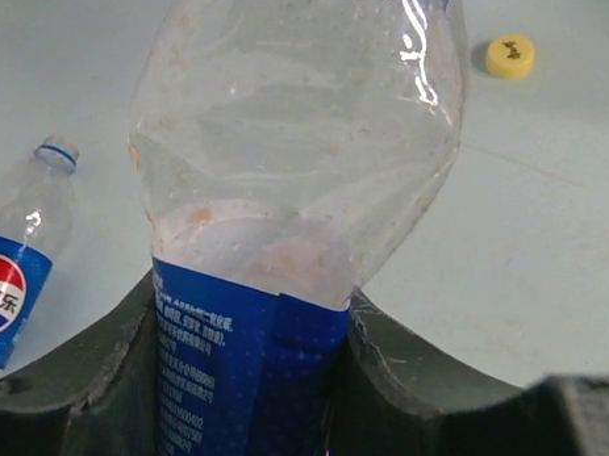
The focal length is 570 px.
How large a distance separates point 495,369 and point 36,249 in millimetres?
291

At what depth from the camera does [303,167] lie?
0.094 meters

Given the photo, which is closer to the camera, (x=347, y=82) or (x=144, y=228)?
(x=347, y=82)

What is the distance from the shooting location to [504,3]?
41.4cm

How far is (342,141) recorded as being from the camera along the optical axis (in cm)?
9.3

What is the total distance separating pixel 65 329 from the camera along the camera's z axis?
0.369 m

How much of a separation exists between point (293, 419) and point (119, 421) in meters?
0.036

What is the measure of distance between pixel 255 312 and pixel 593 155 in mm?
322

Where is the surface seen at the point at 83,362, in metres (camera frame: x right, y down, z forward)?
(-0.033, 0.020, 0.083)

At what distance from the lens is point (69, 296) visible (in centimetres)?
37.9

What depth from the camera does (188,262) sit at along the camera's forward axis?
3.85 inches

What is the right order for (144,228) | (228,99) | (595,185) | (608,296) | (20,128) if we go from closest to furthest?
(228,99) → (608,296) → (595,185) → (144,228) → (20,128)

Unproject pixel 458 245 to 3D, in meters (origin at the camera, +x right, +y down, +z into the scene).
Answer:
(0.091, 0.010, 0.346)

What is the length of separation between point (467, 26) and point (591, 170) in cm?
13.6

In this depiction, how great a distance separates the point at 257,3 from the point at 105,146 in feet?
1.196

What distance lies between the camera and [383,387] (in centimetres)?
7.3

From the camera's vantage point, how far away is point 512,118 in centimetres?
37.5

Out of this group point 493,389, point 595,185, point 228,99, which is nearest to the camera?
point 493,389

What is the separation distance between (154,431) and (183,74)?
64 millimetres

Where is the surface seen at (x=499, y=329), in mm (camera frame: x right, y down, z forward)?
(106, 56, 323)

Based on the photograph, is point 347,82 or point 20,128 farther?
point 20,128

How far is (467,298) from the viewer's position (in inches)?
13.09

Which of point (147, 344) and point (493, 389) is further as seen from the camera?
point (147, 344)
